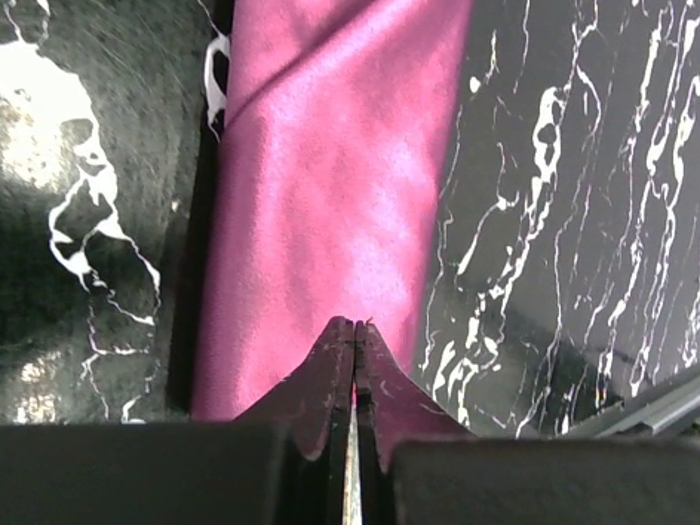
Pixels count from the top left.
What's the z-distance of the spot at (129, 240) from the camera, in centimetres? 15.5 centimetres
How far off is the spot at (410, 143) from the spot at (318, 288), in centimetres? 5.7 centimetres
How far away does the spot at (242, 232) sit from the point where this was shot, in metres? 0.162 metres
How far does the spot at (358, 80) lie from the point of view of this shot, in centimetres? 17.0 centimetres
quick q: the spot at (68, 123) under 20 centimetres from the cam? Yes
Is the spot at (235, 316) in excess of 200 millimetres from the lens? No
